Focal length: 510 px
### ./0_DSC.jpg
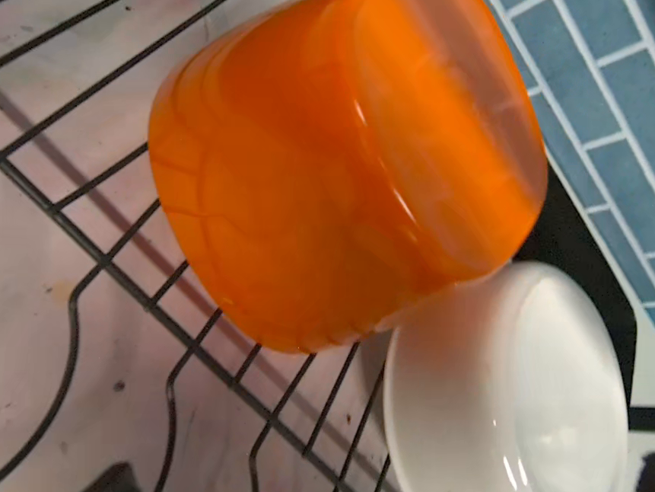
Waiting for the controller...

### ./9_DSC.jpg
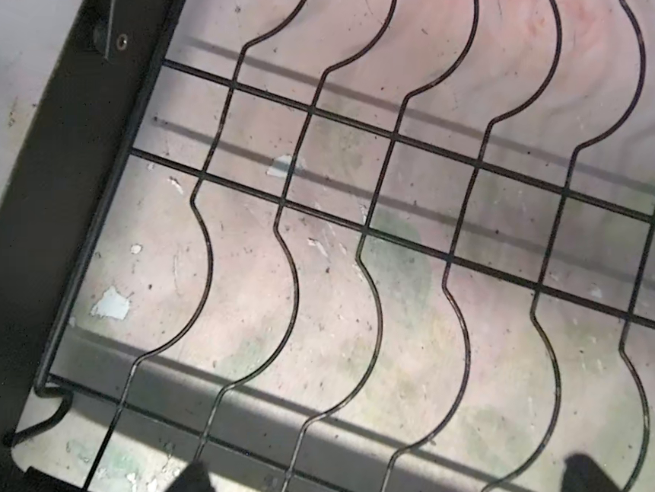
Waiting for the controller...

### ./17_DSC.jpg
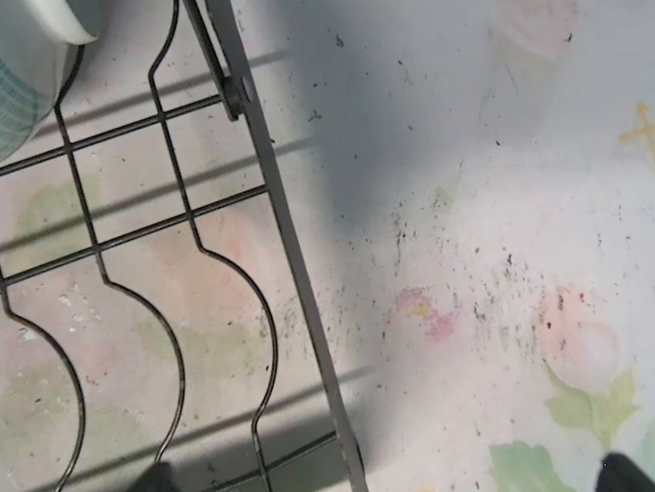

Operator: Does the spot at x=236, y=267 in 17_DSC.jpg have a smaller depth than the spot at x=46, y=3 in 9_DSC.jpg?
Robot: Yes
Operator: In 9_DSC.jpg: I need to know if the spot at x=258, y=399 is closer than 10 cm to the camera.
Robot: No
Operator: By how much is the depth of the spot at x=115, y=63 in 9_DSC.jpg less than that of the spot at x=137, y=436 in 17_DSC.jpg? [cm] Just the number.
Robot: 3.0
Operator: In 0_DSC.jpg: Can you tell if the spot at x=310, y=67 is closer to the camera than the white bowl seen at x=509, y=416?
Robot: Yes
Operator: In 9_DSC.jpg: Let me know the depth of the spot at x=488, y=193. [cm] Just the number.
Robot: 21.1
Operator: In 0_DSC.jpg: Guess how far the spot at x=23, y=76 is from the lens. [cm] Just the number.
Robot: 17.0
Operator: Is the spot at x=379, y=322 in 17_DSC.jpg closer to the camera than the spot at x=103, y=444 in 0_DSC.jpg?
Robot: No
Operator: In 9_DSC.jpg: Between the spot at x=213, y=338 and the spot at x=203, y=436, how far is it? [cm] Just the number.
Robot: 3.9
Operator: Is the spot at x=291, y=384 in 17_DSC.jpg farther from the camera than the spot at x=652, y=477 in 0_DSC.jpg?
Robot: Yes
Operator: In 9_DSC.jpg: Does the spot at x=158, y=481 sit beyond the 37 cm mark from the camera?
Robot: No
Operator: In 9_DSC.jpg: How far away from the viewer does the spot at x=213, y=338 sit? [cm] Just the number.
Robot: 23.4
